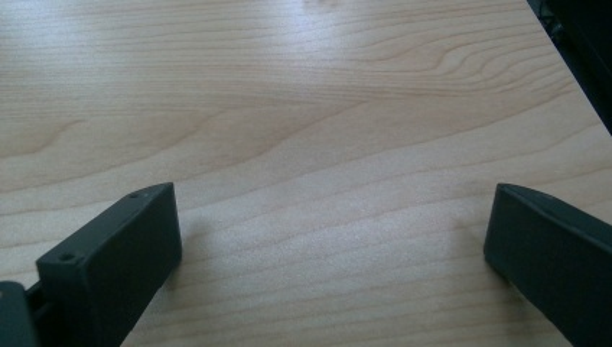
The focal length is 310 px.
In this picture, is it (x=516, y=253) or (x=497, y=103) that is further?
(x=497, y=103)

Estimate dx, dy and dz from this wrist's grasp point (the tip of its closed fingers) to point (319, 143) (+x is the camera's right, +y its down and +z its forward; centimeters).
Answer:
(-0.4, -1.7, 0.1)

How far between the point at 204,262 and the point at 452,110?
0.10 meters

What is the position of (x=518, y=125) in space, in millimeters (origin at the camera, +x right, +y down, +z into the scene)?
(80, -18, 117)

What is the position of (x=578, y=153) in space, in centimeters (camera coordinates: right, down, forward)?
(9.8, -0.7, 11.2)

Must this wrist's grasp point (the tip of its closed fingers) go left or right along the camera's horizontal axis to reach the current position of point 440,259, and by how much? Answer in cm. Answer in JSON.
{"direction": "right", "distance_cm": 3.2}

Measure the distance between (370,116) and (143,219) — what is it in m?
0.08

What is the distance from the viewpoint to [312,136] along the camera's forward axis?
11.5cm

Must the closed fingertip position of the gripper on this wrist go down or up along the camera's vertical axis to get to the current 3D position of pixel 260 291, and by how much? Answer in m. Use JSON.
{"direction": "down", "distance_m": 0.028}

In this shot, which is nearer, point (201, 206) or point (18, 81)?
point (201, 206)

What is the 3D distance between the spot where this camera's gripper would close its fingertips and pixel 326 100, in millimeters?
36

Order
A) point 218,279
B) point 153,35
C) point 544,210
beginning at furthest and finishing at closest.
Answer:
point 153,35, point 218,279, point 544,210

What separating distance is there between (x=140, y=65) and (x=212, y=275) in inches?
3.70

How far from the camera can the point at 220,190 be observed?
0.10m

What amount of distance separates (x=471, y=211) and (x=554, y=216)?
37mm

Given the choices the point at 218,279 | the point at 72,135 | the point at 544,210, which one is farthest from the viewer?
the point at 72,135

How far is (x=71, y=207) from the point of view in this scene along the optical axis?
103mm

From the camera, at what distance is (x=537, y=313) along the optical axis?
3.48 inches

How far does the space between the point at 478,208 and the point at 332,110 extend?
61 mm

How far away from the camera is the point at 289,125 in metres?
0.12

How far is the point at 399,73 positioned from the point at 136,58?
11.1 centimetres

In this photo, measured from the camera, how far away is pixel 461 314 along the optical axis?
0.289ft

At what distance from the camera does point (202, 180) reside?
10.7 cm

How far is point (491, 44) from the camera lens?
136 mm

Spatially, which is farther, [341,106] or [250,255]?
[341,106]

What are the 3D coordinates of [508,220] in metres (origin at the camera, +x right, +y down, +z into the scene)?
(0.049, 0.011, 0.076)

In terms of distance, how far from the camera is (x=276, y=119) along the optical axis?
118mm
